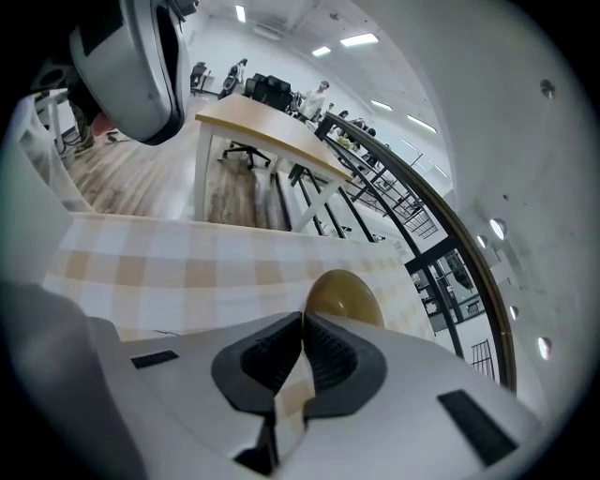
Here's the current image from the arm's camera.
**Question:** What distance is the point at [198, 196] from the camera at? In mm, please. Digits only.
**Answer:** 628

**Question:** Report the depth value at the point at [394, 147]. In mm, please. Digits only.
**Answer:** 3786

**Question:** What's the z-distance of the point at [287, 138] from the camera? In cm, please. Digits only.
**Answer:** 59

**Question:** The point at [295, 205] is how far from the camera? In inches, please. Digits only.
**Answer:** 62

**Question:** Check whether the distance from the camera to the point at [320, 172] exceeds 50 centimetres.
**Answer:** yep

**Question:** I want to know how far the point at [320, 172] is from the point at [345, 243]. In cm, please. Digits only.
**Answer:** 56

